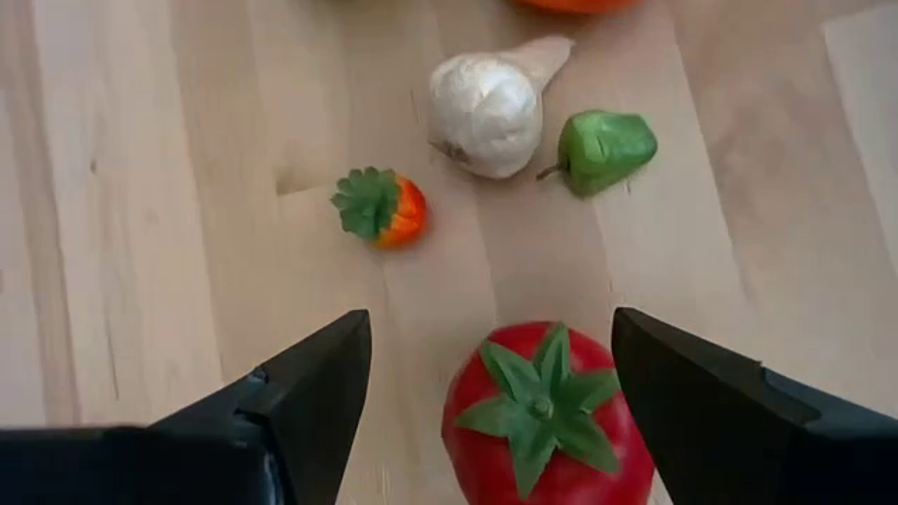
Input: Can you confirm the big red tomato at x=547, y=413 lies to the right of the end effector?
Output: Yes
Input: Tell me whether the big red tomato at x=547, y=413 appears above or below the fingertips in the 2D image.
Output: Below
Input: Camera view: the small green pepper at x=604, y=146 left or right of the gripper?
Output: Right
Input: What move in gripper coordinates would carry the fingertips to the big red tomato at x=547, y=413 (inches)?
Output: Right 0.6 inches / down 1.1 inches / forward 0.2 inches
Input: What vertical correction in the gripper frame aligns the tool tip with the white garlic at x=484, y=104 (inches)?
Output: Up 1.9 inches
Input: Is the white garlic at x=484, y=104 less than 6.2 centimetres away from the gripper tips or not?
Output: No
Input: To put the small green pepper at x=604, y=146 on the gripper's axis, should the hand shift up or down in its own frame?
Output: Up
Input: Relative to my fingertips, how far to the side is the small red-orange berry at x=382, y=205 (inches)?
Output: Left 1.4 inches
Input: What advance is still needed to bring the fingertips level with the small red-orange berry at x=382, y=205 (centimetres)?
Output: 7.7 centimetres
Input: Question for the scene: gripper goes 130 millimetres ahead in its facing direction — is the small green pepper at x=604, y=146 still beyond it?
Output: No
